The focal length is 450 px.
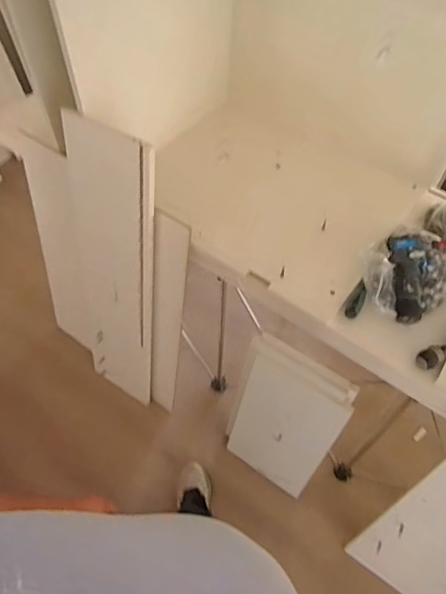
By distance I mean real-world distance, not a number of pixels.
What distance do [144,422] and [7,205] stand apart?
1.327 metres

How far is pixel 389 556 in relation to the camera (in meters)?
1.260

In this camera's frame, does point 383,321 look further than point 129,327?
No

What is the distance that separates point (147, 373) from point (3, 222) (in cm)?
119.4

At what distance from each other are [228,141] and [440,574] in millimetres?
1299

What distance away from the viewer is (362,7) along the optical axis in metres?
1.068

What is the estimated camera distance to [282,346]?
4.012 feet

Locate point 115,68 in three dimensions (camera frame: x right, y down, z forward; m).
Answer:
(-0.252, -0.537, 1.062)

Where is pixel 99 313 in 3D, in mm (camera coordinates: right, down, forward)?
(-400, 55, 1468)

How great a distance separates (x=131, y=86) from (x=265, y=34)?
36.9cm

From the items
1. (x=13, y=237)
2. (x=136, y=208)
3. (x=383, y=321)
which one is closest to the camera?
(x=383, y=321)

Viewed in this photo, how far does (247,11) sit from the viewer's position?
112.5cm

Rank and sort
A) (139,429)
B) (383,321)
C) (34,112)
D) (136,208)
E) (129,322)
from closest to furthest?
1. (383,321)
2. (136,208)
3. (34,112)
4. (129,322)
5. (139,429)

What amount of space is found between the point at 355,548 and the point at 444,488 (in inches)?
18.27

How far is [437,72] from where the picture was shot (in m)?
1.016

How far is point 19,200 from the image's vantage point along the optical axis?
2.259 meters

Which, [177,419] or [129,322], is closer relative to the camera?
[129,322]

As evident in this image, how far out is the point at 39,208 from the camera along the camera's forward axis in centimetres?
139.0

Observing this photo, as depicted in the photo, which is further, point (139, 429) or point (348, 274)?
point (139, 429)

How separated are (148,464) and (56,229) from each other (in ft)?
2.998

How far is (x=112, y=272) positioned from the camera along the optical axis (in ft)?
4.296

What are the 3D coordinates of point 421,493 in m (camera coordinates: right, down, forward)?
(0.474, 0.468, 1.079)

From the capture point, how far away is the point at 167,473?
5.538 ft
